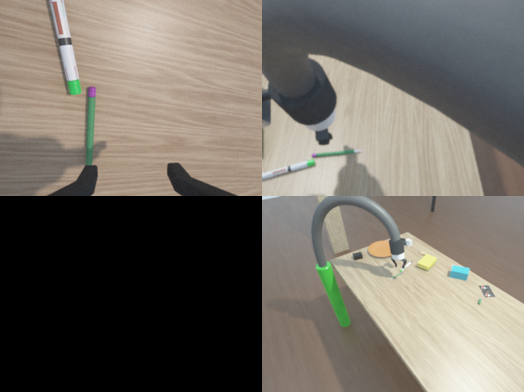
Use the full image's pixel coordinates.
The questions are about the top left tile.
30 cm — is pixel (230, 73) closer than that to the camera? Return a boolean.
True
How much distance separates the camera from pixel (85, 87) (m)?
0.159 m
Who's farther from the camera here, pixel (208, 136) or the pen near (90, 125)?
Pixel (208, 136)
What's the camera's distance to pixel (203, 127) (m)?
0.219 m
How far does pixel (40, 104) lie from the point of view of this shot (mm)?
150 mm
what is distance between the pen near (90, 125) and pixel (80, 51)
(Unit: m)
0.070 m
